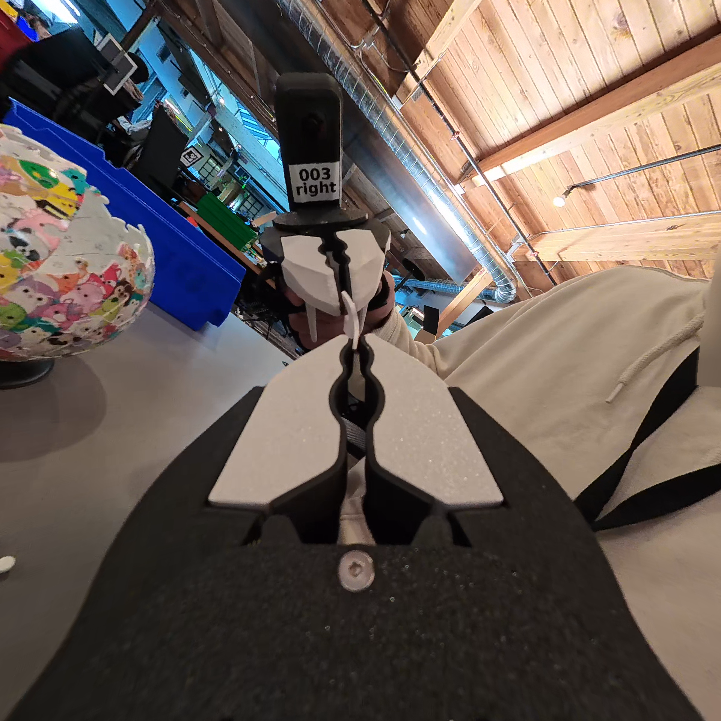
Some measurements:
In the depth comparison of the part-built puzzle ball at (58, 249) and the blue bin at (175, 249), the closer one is the part-built puzzle ball.
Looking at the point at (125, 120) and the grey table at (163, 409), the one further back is the point at (125, 120).
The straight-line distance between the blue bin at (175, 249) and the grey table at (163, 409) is 243 millimetres.
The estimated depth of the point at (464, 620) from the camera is 44 millimetres.
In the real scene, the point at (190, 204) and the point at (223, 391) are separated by 1663 millimetres, point to point.
